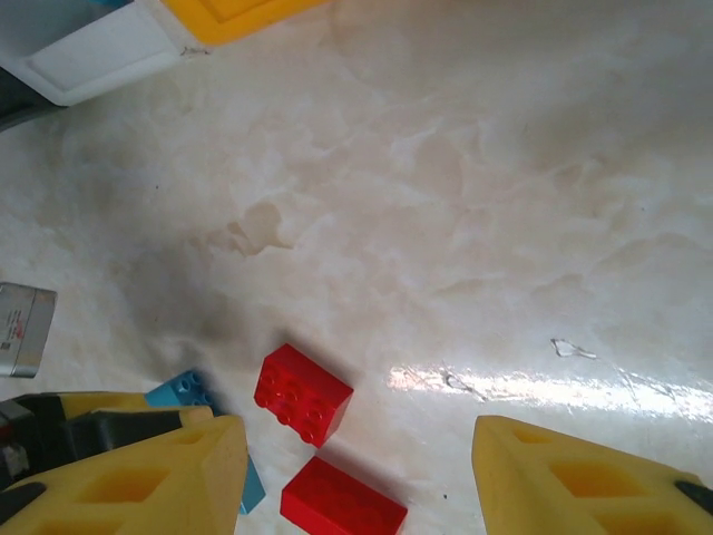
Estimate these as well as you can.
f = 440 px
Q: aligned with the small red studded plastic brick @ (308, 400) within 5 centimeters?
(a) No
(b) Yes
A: (a) No
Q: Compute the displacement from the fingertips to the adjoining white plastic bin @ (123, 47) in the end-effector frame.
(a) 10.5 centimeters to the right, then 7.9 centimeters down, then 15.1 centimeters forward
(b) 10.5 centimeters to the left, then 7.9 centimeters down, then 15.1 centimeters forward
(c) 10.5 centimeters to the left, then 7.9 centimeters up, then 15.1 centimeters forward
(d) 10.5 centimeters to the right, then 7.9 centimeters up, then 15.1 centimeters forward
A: (c) 10.5 centimeters to the left, then 7.9 centimeters up, then 15.1 centimeters forward
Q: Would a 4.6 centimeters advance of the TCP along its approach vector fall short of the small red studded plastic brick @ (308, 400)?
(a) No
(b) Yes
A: (b) Yes
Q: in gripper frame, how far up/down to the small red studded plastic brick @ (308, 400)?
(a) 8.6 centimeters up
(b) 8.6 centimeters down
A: (b) 8.6 centimeters down
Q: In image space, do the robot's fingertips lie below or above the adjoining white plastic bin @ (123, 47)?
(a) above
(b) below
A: (b) below
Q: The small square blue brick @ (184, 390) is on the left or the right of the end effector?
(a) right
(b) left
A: (b) left
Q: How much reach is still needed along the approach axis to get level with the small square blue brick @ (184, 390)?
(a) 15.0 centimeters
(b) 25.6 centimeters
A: (a) 15.0 centimeters
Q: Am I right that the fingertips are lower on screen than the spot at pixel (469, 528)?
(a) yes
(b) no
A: (b) no
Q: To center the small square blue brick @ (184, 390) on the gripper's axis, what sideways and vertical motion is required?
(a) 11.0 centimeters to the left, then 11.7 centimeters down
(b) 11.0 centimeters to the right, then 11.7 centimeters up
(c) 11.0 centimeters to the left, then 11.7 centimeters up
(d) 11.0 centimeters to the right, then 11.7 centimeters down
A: (a) 11.0 centimeters to the left, then 11.7 centimeters down
